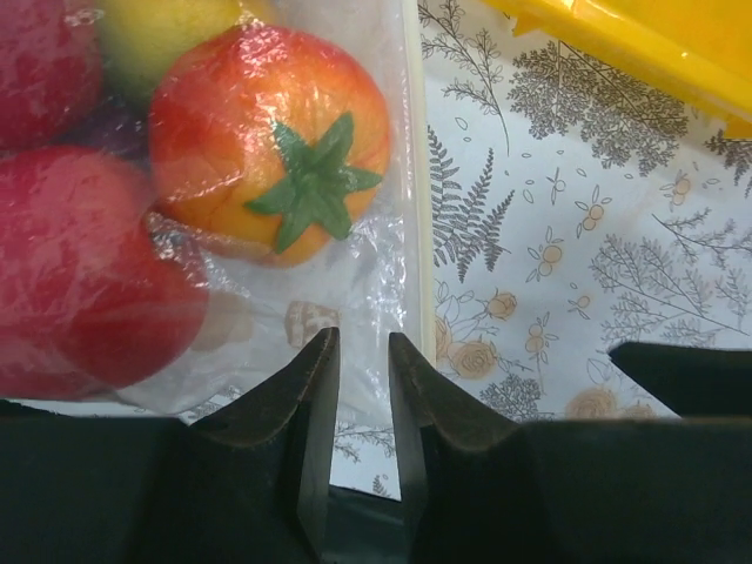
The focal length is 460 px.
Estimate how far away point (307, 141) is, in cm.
13.8
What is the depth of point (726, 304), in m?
0.32
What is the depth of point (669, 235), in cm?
29.7
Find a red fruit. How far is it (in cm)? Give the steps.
Position in the image: (98, 314)
Edges: (103, 154), (103, 387)
Apparent size = 387 − 154 = 233 px
Real size ≈ 6.3 cm
Depth = focal length × real size ÷ apparent size = 460 × 6.3 ÷ 233 = 12.4 cm
